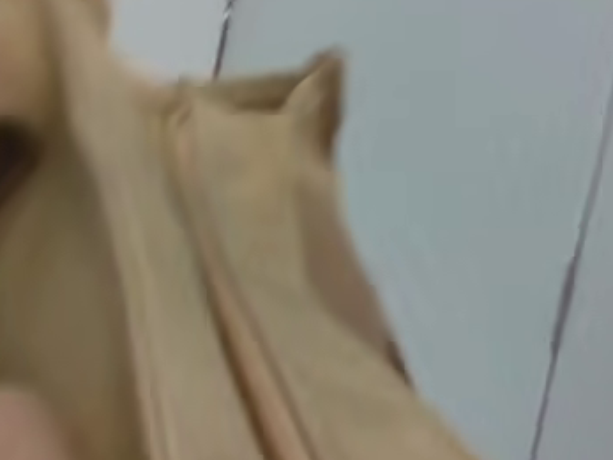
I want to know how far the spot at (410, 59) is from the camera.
Approx. 65.8 centimeters

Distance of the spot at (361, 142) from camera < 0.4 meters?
No

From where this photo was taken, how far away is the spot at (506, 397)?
Approx. 57.4 centimeters

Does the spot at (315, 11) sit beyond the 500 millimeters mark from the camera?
Yes

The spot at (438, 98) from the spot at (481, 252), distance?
Approx. 10.1 centimeters

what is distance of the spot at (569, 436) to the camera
Approx. 53.8 centimeters

